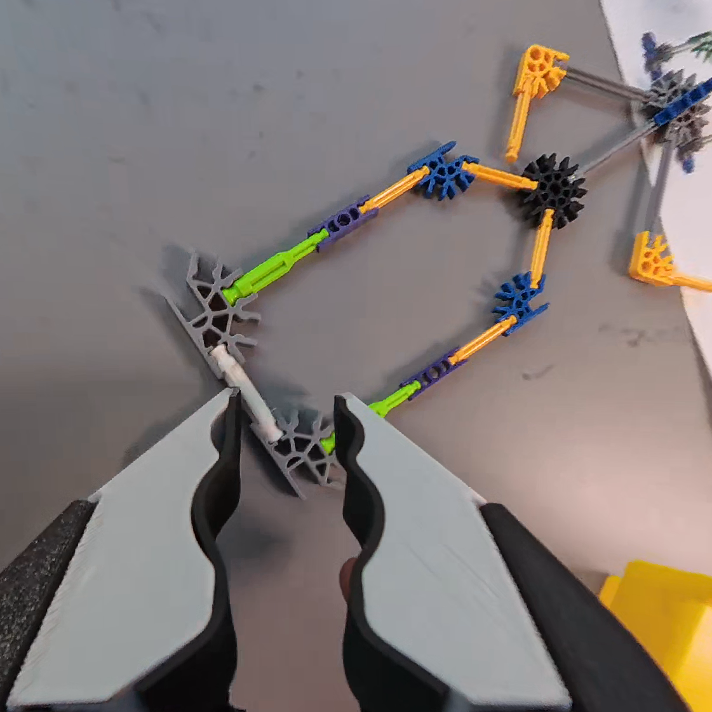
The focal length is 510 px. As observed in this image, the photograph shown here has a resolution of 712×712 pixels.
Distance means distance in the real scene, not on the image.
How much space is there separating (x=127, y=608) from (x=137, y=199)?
12.5 cm

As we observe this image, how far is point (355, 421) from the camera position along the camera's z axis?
12.0cm

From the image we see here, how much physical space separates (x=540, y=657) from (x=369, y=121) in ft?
0.520

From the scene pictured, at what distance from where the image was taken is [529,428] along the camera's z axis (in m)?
0.181

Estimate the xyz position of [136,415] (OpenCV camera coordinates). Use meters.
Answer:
(-0.067, 0.018, 0.147)

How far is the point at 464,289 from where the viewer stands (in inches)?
7.09

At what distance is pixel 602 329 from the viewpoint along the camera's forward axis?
0.192 meters

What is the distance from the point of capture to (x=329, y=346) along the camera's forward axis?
16.6 cm

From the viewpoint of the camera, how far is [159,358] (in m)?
0.151

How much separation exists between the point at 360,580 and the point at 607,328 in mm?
151

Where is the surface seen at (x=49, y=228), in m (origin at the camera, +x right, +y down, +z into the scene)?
(-0.089, -0.035, 0.147)

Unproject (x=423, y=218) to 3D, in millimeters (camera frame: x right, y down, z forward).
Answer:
(20, -41, 179)

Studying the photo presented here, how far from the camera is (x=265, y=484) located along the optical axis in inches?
6.09

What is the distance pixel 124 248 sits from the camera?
15.2 centimetres

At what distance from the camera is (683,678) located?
0.420 ft
